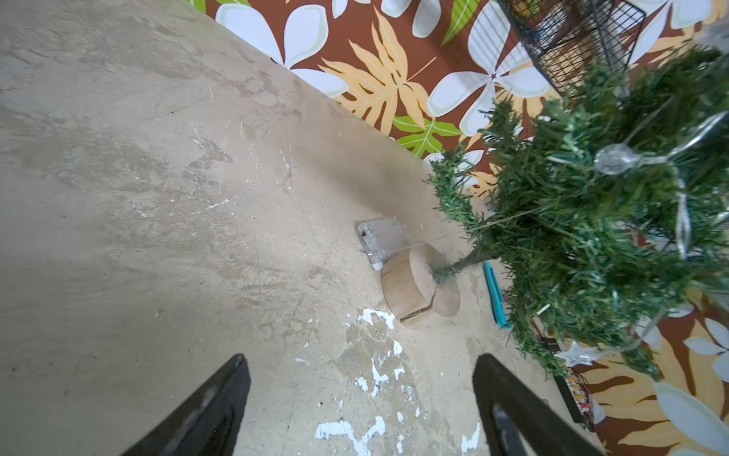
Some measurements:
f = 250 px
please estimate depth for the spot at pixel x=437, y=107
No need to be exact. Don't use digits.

Fifty-seven centimetres.

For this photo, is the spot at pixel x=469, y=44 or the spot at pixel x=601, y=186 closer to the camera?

The spot at pixel x=601, y=186.

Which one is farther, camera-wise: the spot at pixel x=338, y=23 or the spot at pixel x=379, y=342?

The spot at pixel x=338, y=23.

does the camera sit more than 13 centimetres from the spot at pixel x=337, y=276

Yep.

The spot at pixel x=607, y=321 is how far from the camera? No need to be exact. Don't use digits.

Nineteen centimetres.

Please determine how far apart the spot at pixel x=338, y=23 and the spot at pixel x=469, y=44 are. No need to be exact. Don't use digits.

Twenty-four centimetres.

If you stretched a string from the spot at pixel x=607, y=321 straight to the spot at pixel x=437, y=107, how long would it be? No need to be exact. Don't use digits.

Forty-nine centimetres.

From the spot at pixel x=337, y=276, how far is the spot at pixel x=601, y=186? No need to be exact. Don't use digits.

Twenty-three centimetres.

